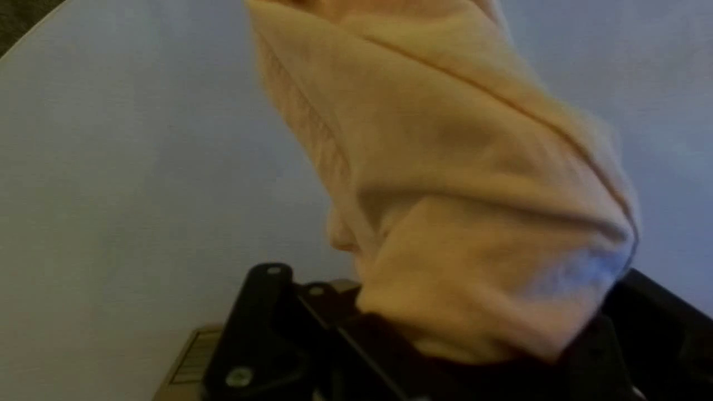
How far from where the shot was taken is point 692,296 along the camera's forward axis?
458mm

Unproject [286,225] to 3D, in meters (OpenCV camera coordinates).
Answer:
(-0.075, 0.023, 0.424)

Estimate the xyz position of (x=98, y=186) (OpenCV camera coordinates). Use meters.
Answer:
(-0.261, -0.016, 0.410)

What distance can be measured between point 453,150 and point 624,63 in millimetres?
348

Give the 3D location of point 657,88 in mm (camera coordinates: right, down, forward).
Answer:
(273, -105, 375)

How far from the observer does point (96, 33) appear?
0.36 m

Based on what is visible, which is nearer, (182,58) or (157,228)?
(182,58)

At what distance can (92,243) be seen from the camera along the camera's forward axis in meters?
0.43

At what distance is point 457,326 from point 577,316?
30 millimetres

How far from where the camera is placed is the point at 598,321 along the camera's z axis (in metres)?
0.10

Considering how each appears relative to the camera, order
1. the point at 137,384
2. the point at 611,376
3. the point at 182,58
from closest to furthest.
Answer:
the point at 611,376 < the point at 182,58 < the point at 137,384

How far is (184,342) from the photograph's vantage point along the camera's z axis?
0.48m

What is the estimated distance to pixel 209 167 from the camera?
401mm

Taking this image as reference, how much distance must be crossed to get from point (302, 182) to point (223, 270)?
137mm

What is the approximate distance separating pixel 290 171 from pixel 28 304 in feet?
1.12

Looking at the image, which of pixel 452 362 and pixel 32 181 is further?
pixel 32 181

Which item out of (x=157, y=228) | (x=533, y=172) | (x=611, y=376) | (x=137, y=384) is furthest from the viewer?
(x=137, y=384)

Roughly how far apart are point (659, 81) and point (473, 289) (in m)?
0.39

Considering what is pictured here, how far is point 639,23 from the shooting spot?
35.5 centimetres

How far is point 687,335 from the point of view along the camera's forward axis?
0.10 m

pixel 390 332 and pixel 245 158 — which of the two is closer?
pixel 390 332

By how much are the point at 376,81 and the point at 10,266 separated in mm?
507

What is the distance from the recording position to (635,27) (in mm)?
356
